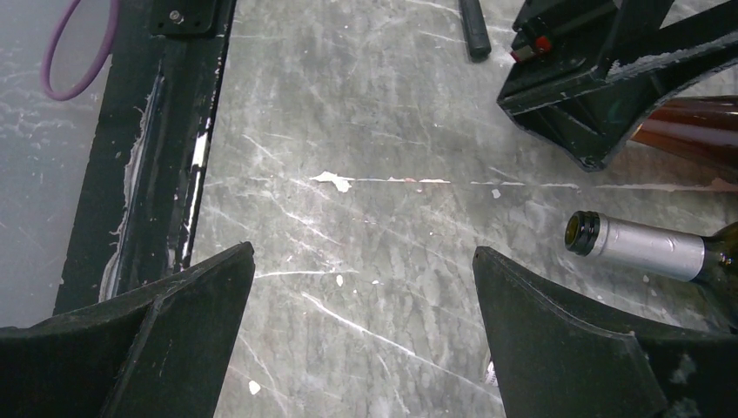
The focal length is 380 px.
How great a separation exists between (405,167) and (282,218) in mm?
113

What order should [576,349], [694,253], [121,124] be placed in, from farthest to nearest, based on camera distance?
[121,124] > [694,253] > [576,349]

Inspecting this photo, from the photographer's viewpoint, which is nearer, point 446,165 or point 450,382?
point 450,382

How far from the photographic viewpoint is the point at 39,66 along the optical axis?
15.53 inches

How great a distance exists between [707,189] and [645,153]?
0.049m

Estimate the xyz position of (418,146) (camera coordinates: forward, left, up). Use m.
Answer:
(0.319, -0.036, 0.051)

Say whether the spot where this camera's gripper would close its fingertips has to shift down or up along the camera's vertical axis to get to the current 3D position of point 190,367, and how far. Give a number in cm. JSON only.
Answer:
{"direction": "down", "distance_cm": 2.4}

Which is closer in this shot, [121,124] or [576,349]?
[576,349]

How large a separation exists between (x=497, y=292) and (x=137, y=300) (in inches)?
3.91

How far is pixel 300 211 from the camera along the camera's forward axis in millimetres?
321

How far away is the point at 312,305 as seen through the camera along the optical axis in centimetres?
30.2

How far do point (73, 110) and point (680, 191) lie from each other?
0.548 metres

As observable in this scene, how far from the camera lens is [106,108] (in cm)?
36.8

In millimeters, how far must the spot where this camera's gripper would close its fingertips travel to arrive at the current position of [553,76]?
117

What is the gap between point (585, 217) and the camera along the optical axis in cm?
23.3

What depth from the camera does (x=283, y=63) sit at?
35.7cm

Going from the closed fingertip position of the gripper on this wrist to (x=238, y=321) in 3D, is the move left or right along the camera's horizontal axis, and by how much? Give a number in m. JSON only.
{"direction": "left", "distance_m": 0.043}

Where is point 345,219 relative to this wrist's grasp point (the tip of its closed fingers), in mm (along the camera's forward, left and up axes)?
(165, 19, 9)

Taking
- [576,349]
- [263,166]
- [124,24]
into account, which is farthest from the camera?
[124,24]

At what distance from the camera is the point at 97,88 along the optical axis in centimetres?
37.7

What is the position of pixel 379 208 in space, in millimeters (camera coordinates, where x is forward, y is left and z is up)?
(312, -3, -1)

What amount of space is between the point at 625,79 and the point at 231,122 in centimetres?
30.9

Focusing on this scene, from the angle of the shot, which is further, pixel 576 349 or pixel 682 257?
pixel 682 257

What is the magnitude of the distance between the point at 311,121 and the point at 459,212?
15.3cm

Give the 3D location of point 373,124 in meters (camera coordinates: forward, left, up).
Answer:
(0.329, 0.002, 0.072)

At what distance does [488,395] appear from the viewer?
27.0cm

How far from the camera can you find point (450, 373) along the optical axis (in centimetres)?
27.7
